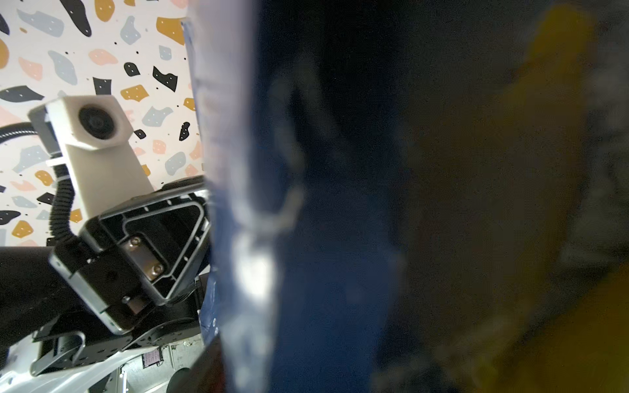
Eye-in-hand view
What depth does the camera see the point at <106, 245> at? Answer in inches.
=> Around 5.1 inches.
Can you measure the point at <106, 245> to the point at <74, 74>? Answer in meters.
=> Around 0.419 meters.
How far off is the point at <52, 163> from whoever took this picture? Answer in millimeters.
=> Around 148 millimeters.
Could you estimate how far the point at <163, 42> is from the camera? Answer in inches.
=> Around 15.7 inches.
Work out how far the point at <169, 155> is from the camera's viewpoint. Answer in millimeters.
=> Around 504 millimeters.
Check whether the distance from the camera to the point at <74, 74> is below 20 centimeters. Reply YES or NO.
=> NO.
